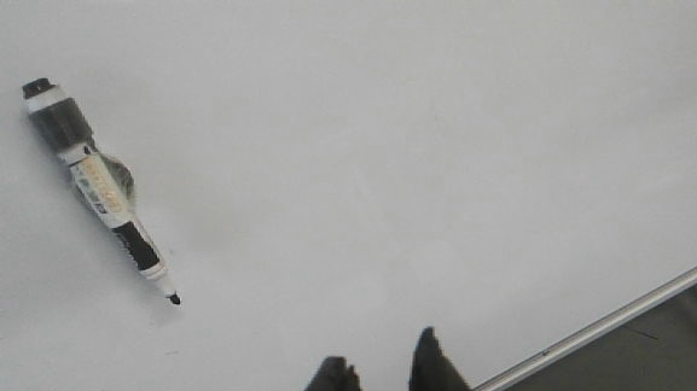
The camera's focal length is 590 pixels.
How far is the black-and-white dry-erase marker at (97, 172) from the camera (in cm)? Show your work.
True size ≈ 12.8 cm
Opposite edges: (35, 80), (176, 289)
Size in the image = √((176 − 35)² + (289 − 80)²) = 252 px
Distance = focal length × true size ÷ size in the image = 590 × 12.8 ÷ 252 = 30.0 cm
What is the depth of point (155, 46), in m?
0.317
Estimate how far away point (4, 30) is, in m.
0.289
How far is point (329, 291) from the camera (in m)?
0.411
